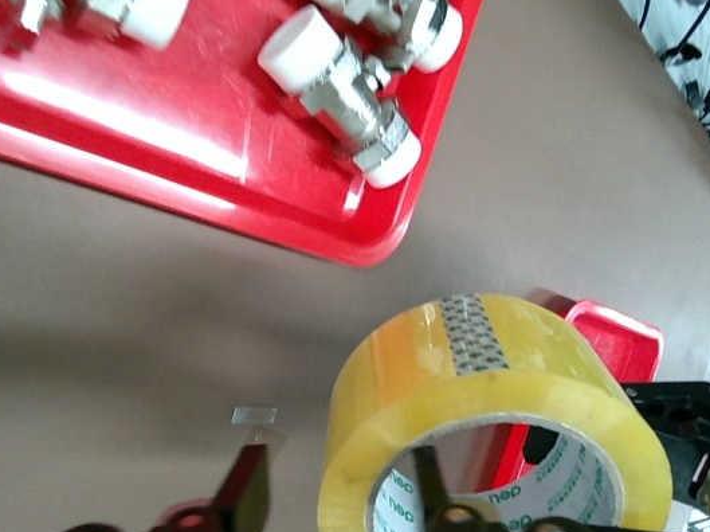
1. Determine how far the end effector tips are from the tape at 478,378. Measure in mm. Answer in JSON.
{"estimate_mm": 54}
